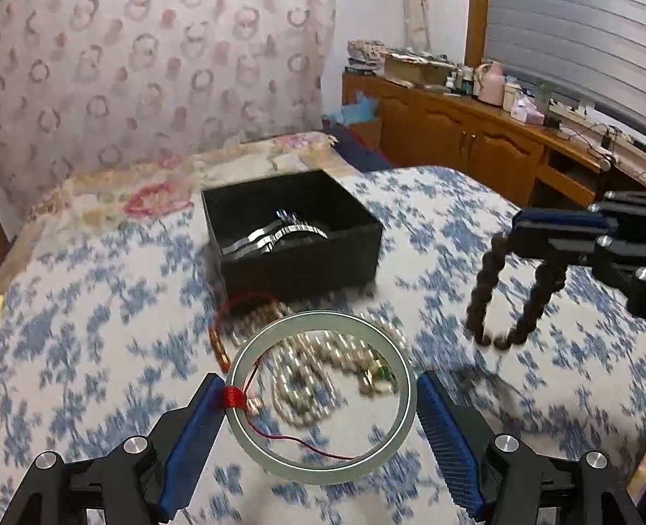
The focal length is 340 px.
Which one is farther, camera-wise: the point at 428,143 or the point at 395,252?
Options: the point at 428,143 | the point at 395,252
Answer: the point at 428,143
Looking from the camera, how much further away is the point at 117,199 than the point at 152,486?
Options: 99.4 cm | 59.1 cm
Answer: 99.4 cm
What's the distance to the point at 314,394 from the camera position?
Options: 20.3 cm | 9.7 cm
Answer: 20.3 cm
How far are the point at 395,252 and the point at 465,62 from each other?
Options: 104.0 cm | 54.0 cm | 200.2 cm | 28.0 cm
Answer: 200.2 cm
